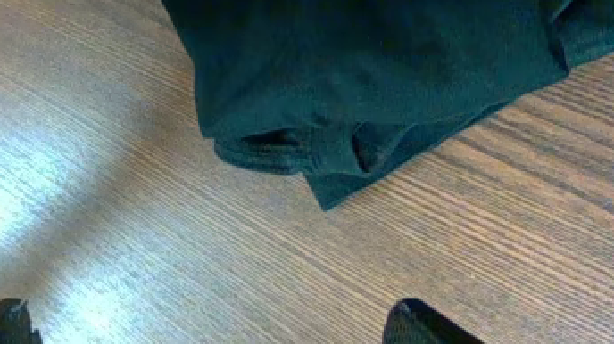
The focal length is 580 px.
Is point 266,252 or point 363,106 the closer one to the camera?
point 363,106

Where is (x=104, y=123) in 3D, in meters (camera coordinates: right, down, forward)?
(-0.119, -0.028, 0.325)

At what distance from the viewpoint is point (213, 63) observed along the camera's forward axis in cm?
23.9

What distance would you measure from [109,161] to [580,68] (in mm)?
235

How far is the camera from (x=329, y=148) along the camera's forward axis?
0.242 meters

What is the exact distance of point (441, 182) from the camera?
0.821 ft

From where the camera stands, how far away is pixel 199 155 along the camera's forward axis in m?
0.298

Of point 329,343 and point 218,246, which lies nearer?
point 329,343

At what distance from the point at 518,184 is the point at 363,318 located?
0.280 feet

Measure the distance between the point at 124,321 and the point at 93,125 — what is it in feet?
0.374

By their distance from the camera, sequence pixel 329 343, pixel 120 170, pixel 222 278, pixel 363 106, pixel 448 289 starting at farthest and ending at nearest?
pixel 120 170 → pixel 222 278 → pixel 329 343 → pixel 448 289 → pixel 363 106

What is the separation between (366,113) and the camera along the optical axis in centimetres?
21.6

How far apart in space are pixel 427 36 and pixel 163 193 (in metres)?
0.169

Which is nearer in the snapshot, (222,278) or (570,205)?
(570,205)

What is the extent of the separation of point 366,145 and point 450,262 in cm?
5.7

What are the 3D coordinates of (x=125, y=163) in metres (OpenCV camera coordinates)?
(-0.103, -0.005, 0.319)

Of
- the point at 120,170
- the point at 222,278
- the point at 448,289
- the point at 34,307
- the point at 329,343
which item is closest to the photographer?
the point at 448,289

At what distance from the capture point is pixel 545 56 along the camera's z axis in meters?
0.201

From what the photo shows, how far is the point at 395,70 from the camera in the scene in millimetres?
205

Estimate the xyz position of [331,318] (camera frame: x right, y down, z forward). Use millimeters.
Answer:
(9, 65, 271)

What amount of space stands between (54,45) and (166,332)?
189mm

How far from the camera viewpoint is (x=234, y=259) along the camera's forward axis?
291 millimetres

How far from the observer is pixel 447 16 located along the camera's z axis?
20.0 cm
